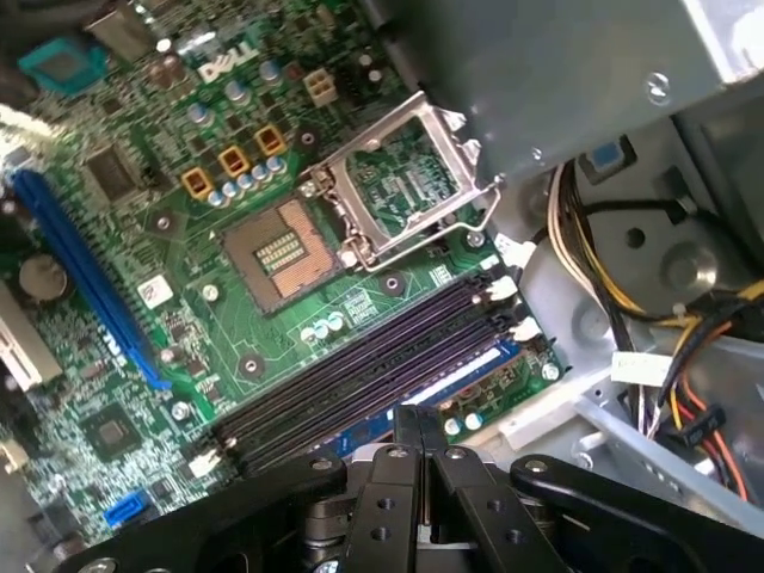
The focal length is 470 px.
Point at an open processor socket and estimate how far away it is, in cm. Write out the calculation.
Location: (284, 251)
Opposite edges: (256, 212), (303, 294)
Span in pixels = sqrt((303 - 256)**2 + (294 - 212)**2) = 95 px
Physical span ~ 4.2 cm
Distance from the camera = focal length * physical span / span in pixels = 470 * 4.2 / 95 = 20.8 cm
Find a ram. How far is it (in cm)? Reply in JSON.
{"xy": [460, 374], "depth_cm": 19.5}
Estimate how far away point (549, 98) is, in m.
0.124
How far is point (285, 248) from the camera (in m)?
0.213
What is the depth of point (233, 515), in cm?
8.8
